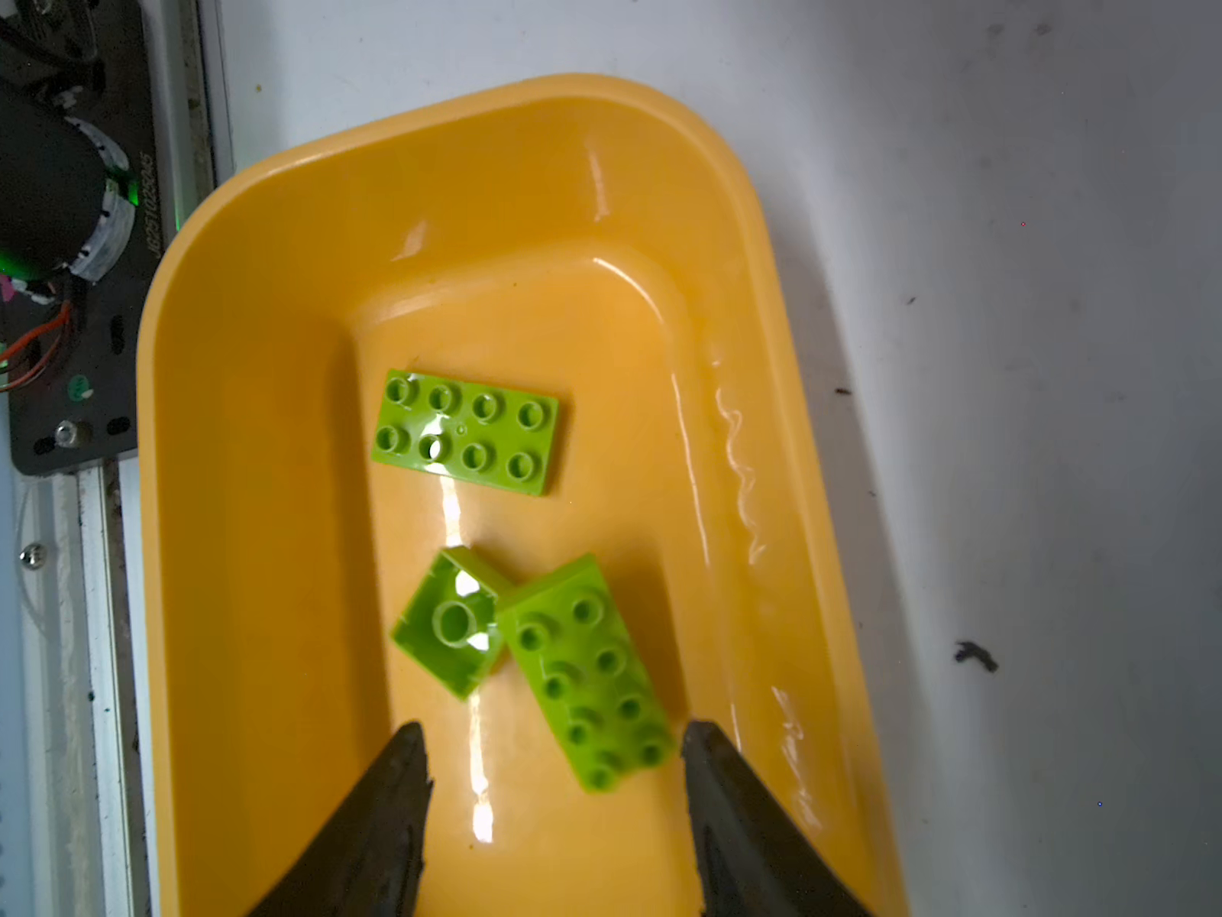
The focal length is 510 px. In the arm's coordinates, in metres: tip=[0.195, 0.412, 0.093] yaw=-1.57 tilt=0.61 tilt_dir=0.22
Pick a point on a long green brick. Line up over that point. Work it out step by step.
Long green brick: at (585, 675)
Where the gripper would land: (571, 673)
Gap right in the image ≈ 0.004 m
Gap up in the image ≈ -0.001 m
Image right, in the arm's axes = (cos(yaw), sin(yaw)) = (cos(-1.57), sin(-1.57)) = (0.001, -1.000)
Image up, in the arm's axes = (-sin(yaw), cos(yaw)) = (1.000, 0.001)
Move = gap right * image right + gap up * image up = 0.004 * (0.001, -1.000) + (-0.001) * (1.000, 0.001) = (-0.001, -0.004) m
New position = tip + move = (0.195, 0.412) + (-0.001, -0.004) = (0.194, 0.408) m
Length of the move = sqrt((-0.001)^2 + (-0.004)^2) = 0.004 m
Already lined up (within 0.02 m)? 0.004 < 0.02, so yes
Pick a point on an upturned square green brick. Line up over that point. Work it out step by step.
Upturned square green brick: at (451, 623)
Where the gripper would land: (571, 673)
Gap right in the image ≈ -0.040 m
Gap up in the image ≈ 0.009 m
Image right, in the arm's axes = (cos(yaw), sin(yaw)) = (cos(-1.57), sin(-1.57)) = (0.001, -1.000)
Image up, in the arm's axes = (-sin(yaw), cos(yaw)) = (1.000, 0.001)
Move = gap right * image right + gap up * image up = -0.040 * (0.001, -1.000) + 0.009 * (1.000, 0.001) = (0.009, 0.040) m
New position = tip + move = (0.195, 0.412) + (0.009, 0.040) = (0.204, 0.452) m
Length of the move = sqrt(0.009^2 + 0.040^2) = 0.041 m
Already lined up (within 0.02 m)? 0.041 >= 0.02, so no
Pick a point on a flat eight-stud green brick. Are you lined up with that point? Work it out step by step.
Flat eight-stud green brick: at (465, 432)
Where the gripper would land: (571, 673)
Gap right in the image ≈ -0.038 m
Gap up in the image ≈ 0.068 m
Image right, in the arm's axes = (cos(yaw), sin(yaw)) = (cos(-1.57), sin(-1.57)) = (0.001, -1.000)
Image up, in the arm's axes = (-sin(yaw), cos(yaw)) = (1.000, 0.001)
Move = gap right * image right + gap up * image up = -0.038 * (0.001, -1.000) + 0.068 * (1.000, 0.001) = (0.068, 0.038) m
New position = tip + move = (0.195, 0.412) + (0.068, 0.038) = (0.263, 0.450) m
Length of the move = sqrt(0.068^2 + 0.038^2) = 0.078 m
Lined up (within 0.02 m)? 0.078 >= 0.02, so no
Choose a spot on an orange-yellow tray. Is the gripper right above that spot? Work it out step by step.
Orange-yellow tray: at (157, 476)
Where the gripper would land: (571, 673)
Gap right in the image ≈ -0.103 m
Gap up in the image ≈ 0.049 m
Image right, in the arm's axes = (cos(yaw), sin(yaw)) = (cos(-1.57), sin(-1.57)) = (0.001, -1.000)
Image up, in the arm's axes = (-sin(yaw), cos(yaw)) = (1.000, 0.001)
Move = gap right * image right + gap up * image up = -0.103 * (0.001, -1.000) + 0.049 * (1.000, 0.001) = (0.049, 0.103) m
New position = tip + move = (0.195, 0.412) + (0.049, 0.103) = (0.244, 0.515) m
Length of the move = sqrt(0.049^2 + 0.103^2) = 0.114 m
Lined up (within 0.02 m)? 0.114 >= 0.02, so no
